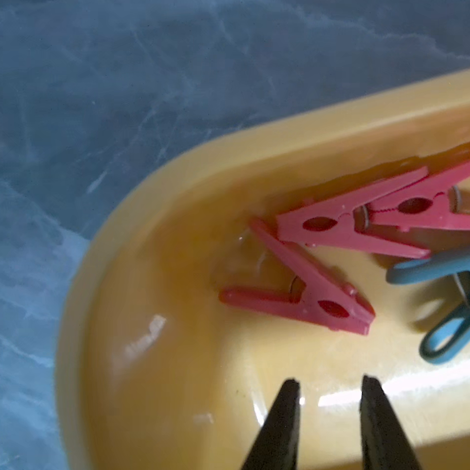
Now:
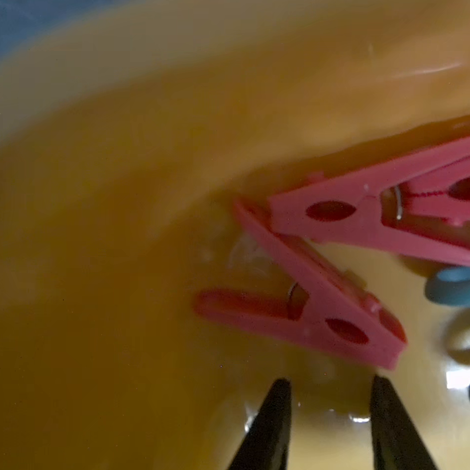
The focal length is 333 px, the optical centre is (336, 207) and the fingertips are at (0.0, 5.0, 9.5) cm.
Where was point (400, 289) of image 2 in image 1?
[369, 277]
